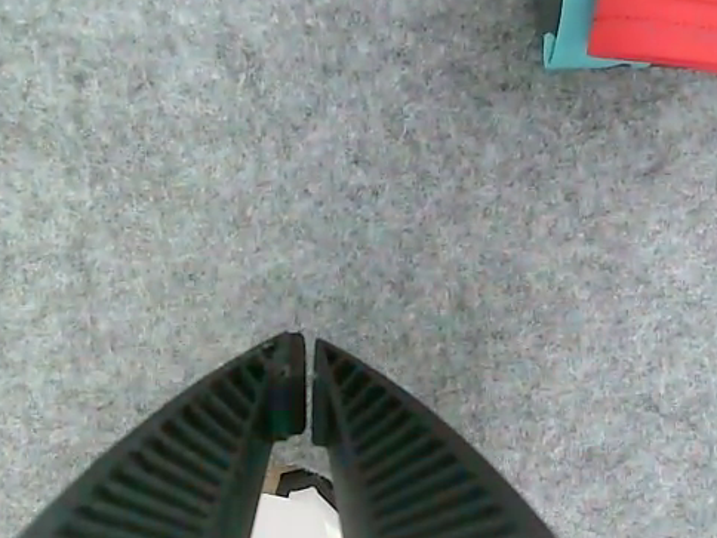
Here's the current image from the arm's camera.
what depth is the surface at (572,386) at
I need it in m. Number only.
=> 0.250
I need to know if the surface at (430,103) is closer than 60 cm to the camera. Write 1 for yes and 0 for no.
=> 1
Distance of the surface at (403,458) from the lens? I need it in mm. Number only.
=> 100
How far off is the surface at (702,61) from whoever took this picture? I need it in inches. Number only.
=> 7.3
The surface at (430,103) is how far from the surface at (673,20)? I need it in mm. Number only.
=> 77
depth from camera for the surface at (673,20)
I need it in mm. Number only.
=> 182
